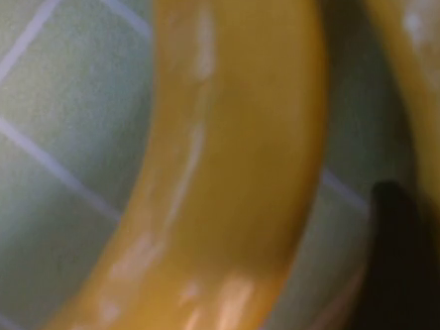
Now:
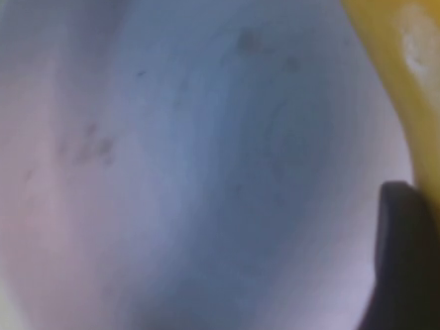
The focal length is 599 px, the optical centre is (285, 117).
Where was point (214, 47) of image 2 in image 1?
out of view
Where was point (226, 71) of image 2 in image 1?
out of view
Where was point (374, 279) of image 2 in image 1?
on the gripper
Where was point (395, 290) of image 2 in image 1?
on the gripper
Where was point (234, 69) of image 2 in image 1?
out of view
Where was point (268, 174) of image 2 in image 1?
out of view
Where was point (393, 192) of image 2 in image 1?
on the gripper
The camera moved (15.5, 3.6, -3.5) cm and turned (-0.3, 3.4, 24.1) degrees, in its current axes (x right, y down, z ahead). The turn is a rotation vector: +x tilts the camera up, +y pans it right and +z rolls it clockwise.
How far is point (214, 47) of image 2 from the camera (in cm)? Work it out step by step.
Match in image 1: out of view, so can't triangulate
Depth ~ 17.8 cm
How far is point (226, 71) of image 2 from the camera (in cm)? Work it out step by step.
Match in image 1: out of view, so can't triangulate
Depth ~ 17.9 cm
